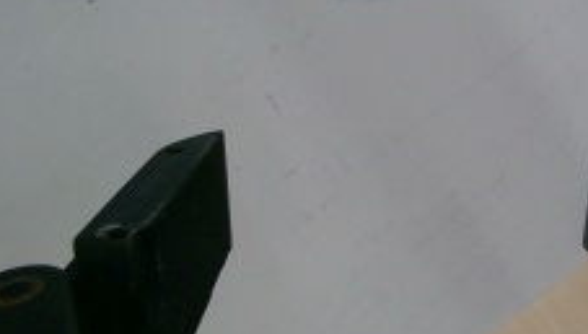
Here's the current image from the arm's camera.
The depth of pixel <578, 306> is 335 mm.
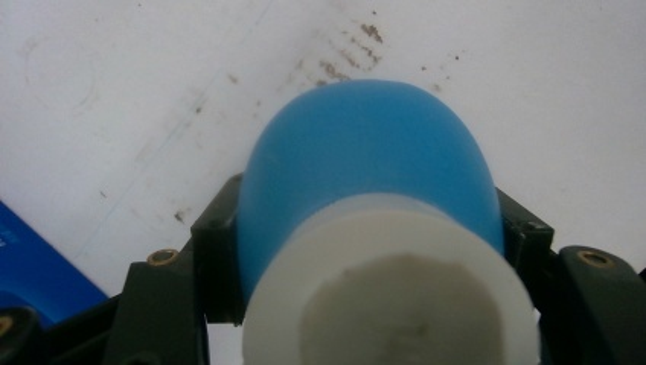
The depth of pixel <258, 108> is 221 mm.
